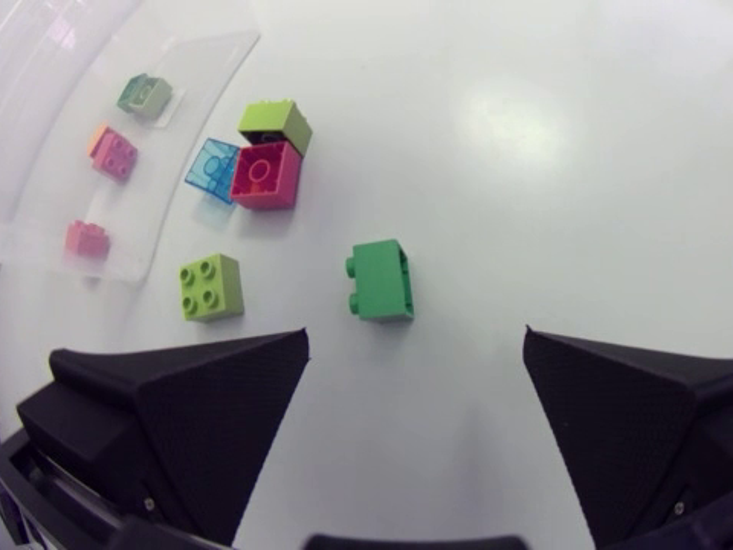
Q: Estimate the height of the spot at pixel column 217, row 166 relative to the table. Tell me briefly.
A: It's 2.1 centimeters up.
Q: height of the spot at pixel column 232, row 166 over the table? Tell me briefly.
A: Its height is 1.9 centimeters.
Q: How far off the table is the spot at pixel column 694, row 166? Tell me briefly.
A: Its height is 0.0 centimeters.
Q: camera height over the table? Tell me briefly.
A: The camera is at 16.7 centimeters.
